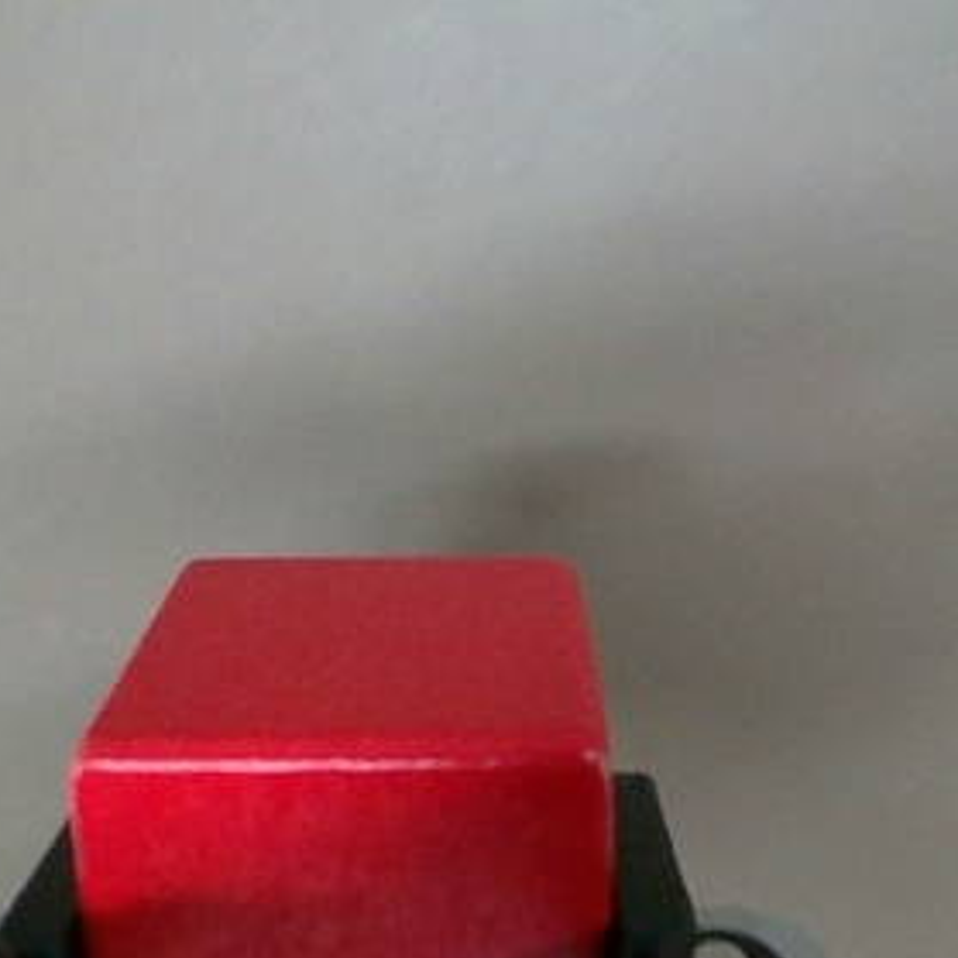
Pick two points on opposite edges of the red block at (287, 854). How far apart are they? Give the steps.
Physical size ≈ 4.9 cm
Opposite edges: (80, 854), (609, 854)
Size in pixels = 609 - 80 = 529 px
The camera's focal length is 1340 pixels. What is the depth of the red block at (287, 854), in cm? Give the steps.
Depth = focal length × physical size / size in pixels = 1340 × 4.9 / 529 = 12.4 cm
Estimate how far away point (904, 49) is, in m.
0.271
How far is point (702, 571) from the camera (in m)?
0.288
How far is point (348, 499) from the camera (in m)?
0.292
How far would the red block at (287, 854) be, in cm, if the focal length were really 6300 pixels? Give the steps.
Depth = focal length × physical size / size in pixels = 6300 × 4.9 / 529 = 58.4 cm
